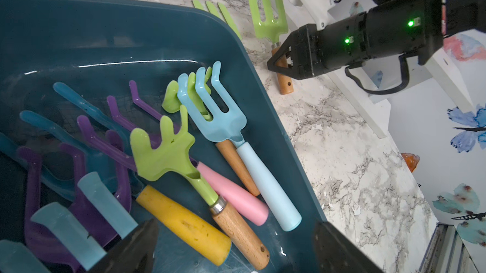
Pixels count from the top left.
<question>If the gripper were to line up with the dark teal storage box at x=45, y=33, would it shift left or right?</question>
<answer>left</answer>
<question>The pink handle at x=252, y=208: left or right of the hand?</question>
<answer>right</answer>
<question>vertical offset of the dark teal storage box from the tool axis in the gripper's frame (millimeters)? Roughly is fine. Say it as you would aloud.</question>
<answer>eighty-three millimetres up</answer>
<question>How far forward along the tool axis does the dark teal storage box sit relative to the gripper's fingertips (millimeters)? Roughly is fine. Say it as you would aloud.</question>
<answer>one hundred twelve millimetres</answer>
